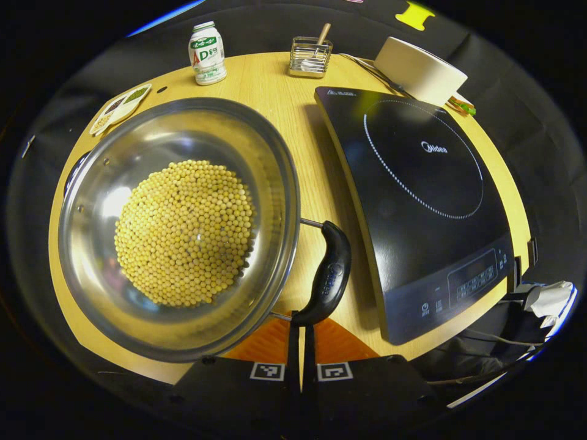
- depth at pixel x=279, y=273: 12.7 cm
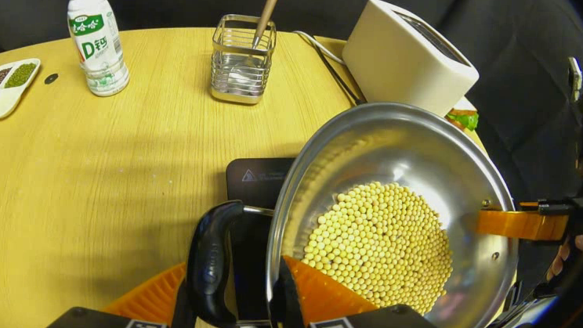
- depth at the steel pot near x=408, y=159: 25.2 cm
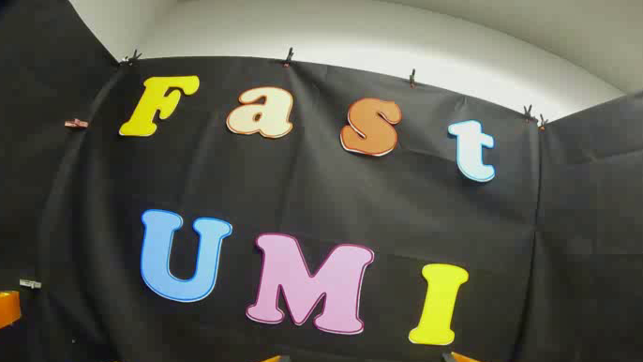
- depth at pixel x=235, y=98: 110.4 cm
